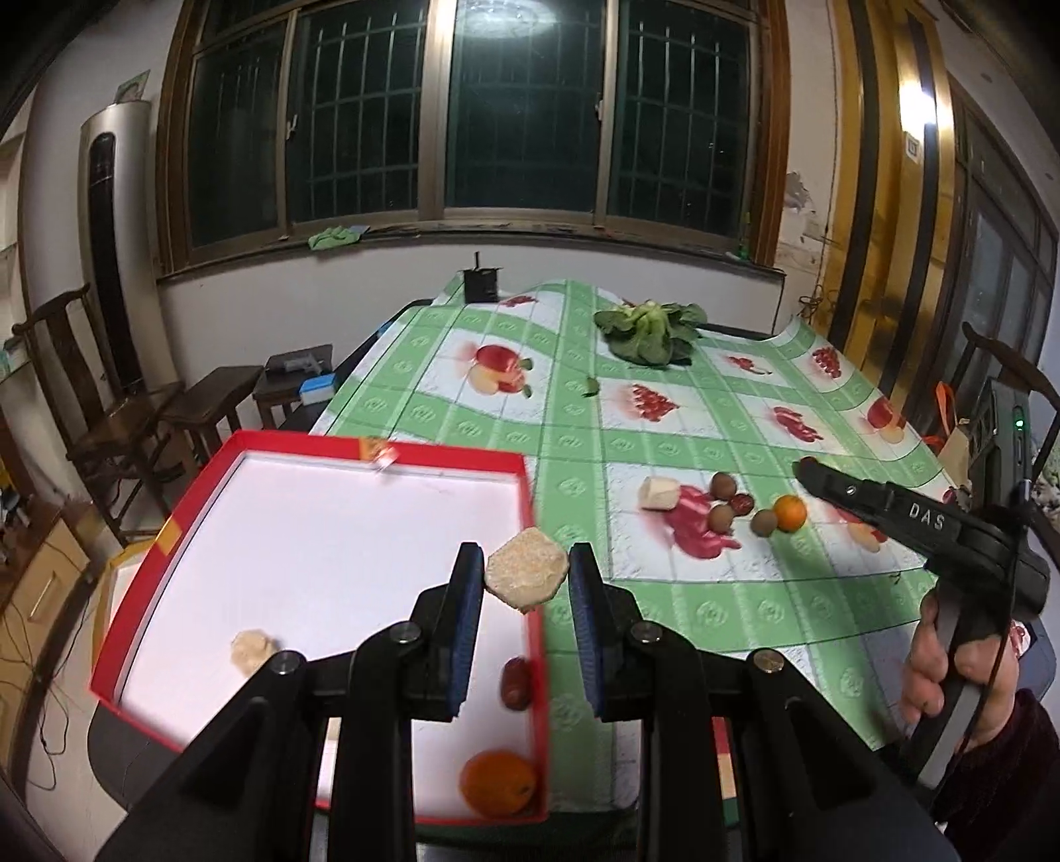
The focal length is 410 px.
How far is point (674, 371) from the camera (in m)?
0.56
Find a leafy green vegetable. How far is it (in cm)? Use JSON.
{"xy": [649, 333], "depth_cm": 57.4}
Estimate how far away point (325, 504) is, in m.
0.28
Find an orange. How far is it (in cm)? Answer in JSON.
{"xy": [498, 782], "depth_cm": 12.5}
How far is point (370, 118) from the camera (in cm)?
114.2
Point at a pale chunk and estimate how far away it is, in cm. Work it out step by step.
Position in the image: (528, 569)
Edges: (502, 600), (550, 539)
Size in pixels = √((550 − 502)² + (600 − 539)²) = 78 px
True size ≈ 2.2 cm
Distance from the camera = focal length × true size ÷ size in pixels = 410 × 2.2 ÷ 78 = 11.6 cm
